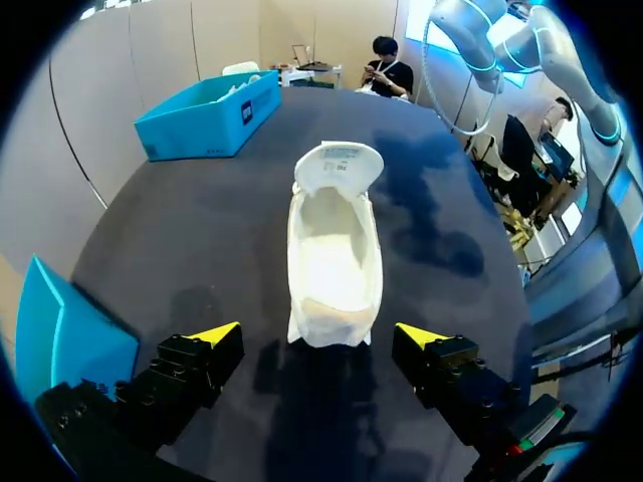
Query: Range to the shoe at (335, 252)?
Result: About 273mm from the camera.
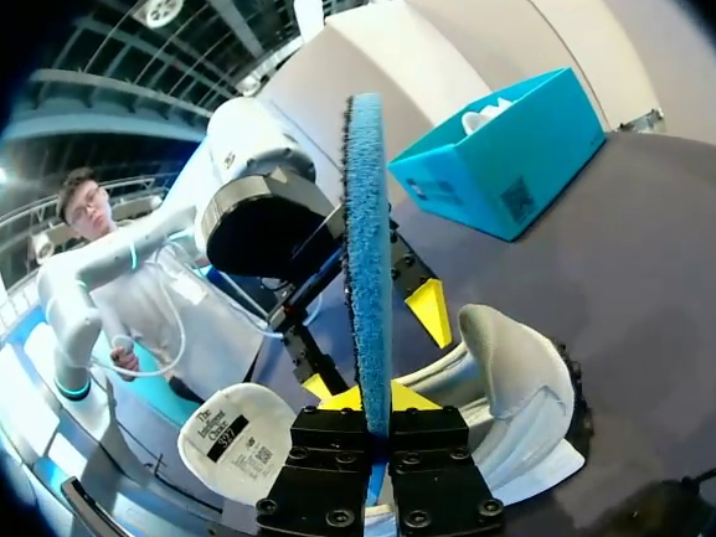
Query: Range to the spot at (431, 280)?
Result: About 142mm from the camera.
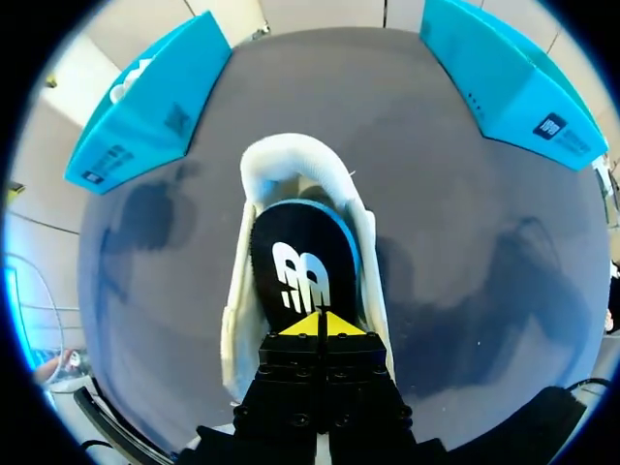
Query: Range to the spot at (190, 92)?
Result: About 197mm from the camera.
